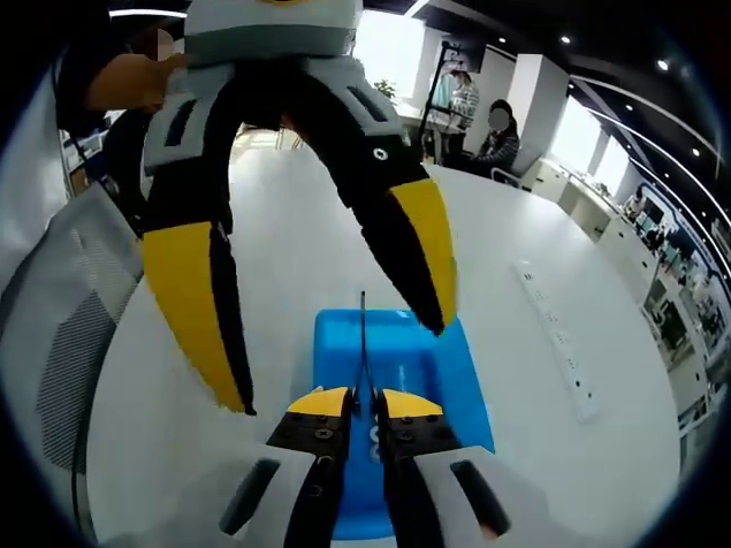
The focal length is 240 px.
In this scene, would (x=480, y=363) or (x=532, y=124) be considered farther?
(x=532, y=124)

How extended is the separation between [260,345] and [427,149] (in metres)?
2.370

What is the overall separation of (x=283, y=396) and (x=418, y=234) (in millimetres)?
180

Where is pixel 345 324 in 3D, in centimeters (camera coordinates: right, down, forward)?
(-1.6, 4.0, 19.1)

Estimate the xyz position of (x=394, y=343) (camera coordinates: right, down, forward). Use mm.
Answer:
(27, 64, 218)

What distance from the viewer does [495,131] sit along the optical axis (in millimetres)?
1608

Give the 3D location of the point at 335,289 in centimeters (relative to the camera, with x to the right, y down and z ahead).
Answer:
(-3.4, 1.8, 27.4)

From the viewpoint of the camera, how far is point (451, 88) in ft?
4.337

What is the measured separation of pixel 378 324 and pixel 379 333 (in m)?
0.012

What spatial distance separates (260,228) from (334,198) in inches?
5.92

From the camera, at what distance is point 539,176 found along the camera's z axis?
2.438m

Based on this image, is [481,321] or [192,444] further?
[481,321]

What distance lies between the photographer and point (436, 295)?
74 mm

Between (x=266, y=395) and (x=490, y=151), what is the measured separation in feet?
7.274

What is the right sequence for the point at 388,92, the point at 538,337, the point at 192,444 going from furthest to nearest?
the point at 388,92 → the point at 538,337 → the point at 192,444

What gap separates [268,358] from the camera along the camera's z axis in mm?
201

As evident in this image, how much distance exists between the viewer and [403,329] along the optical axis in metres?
0.206

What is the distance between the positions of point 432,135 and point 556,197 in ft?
5.344

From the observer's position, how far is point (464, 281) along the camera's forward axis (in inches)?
12.45

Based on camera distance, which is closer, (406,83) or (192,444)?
(192,444)

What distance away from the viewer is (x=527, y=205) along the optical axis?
626 mm

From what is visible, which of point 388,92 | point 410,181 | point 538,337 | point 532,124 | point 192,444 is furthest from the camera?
point 532,124

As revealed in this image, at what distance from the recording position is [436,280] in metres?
0.073
